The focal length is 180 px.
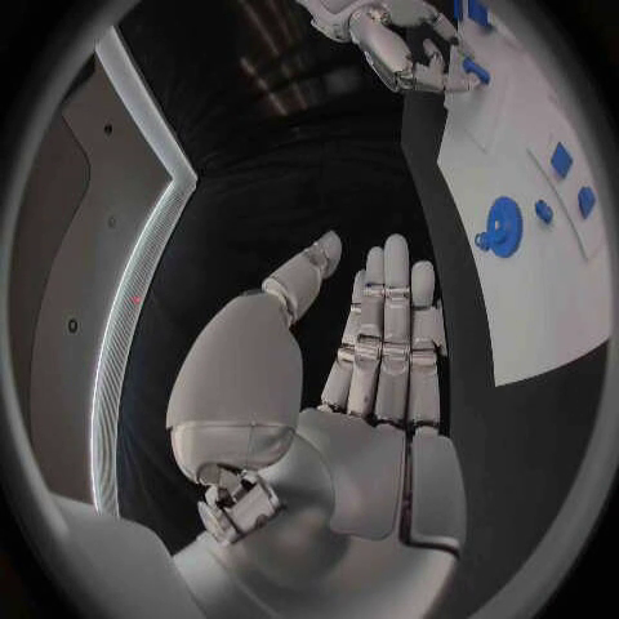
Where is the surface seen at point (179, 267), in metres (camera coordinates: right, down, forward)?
(-0.889, -0.226, 0.966)

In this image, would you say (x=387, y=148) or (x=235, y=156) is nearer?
(x=387, y=148)

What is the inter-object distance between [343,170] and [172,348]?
48.70 inches

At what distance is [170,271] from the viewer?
0.988 m

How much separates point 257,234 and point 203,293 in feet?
1.267

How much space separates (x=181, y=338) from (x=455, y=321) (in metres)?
1.121

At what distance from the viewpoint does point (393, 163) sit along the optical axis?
0.783 m

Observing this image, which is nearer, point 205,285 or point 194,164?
point 205,285

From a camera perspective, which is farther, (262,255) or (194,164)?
(194,164)

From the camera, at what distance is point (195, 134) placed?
946 mm

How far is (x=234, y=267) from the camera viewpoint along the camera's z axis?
821mm

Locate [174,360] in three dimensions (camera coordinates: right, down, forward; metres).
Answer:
(-0.741, 0.219, 0.757)

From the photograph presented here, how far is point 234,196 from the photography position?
1023 millimetres

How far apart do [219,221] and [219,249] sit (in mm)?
212

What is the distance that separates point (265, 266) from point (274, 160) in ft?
2.374

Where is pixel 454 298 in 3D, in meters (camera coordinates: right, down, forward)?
(0.293, -0.018, 0.291)

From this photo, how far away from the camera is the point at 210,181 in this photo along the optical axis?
1.212 metres

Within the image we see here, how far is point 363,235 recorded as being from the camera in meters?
0.701

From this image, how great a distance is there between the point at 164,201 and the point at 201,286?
2.945 ft

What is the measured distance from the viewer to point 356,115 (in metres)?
0.852

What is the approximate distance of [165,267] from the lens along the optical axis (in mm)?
1026
